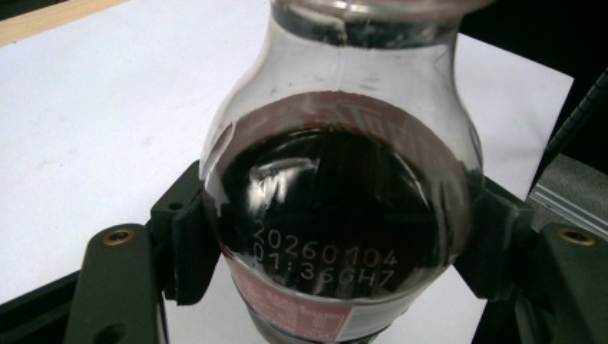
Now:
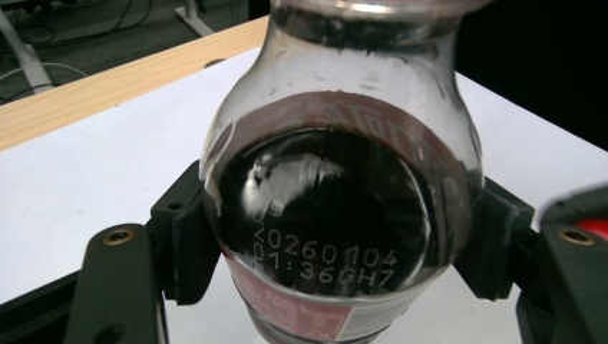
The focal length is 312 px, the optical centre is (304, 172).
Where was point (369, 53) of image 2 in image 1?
moved
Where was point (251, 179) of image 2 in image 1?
moved
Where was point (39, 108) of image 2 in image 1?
out of view
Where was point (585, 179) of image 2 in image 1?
[482, 71]
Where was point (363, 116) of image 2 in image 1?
moved
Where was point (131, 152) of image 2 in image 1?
[30, 80]
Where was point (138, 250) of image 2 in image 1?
on the gripper
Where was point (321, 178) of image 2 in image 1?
moved
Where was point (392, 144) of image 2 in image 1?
moved
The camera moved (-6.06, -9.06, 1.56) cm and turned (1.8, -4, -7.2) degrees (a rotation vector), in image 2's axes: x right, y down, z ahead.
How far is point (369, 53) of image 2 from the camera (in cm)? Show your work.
Match in image 1: it moved, so can't triangulate
Depth by eye ≈ 6.3 cm
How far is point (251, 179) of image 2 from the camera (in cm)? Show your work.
Match in image 1: it moved, so can't triangulate
Depth by eye ≈ 7.1 cm
